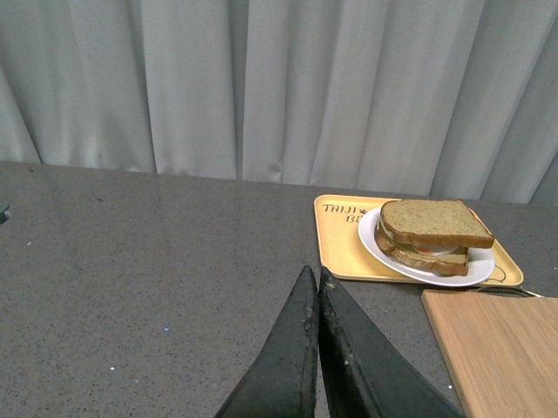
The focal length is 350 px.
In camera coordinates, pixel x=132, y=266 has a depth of 0.501 m.
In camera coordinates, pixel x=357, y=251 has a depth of 0.564 m.
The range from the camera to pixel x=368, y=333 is 0.071 m.
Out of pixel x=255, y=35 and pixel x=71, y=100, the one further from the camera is pixel x=71, y=100.
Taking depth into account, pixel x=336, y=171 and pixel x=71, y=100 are 0.543 m apart.
